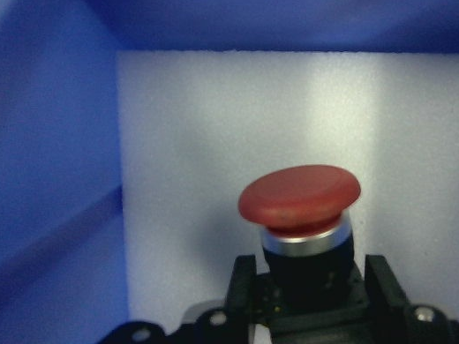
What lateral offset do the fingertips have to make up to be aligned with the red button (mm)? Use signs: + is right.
-5
